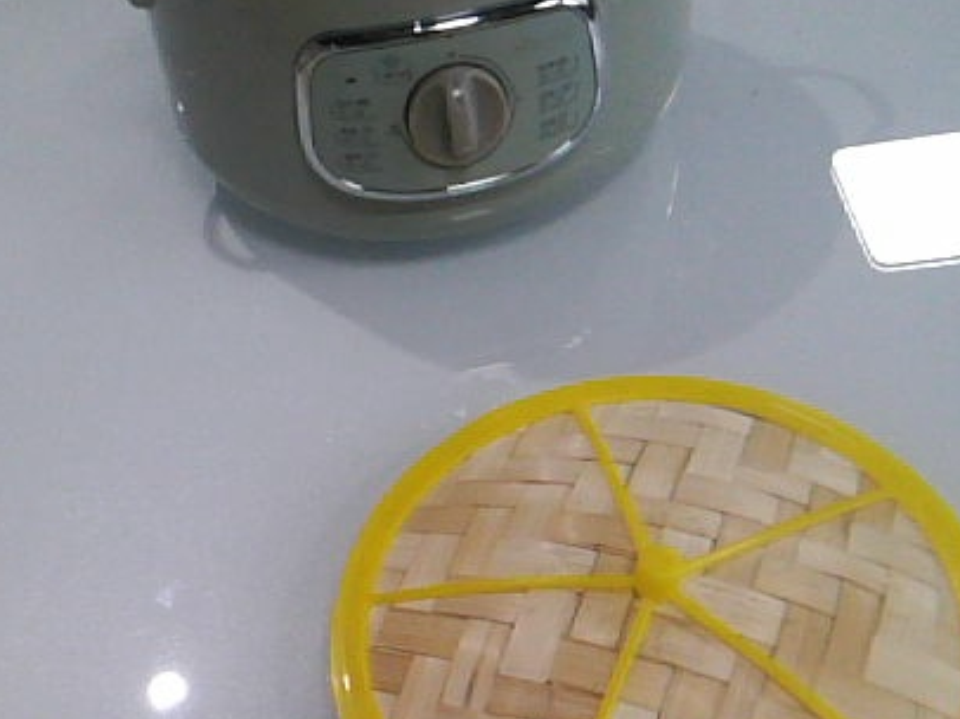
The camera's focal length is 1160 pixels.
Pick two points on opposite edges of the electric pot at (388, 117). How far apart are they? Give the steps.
True size ≈ 21.2 cm
Edge pixels: (178, 115), (656, 115)
Size in the image = 656 - 178 = 478 px
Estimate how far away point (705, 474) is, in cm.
41.0
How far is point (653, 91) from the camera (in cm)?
50.7
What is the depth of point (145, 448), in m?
0.495
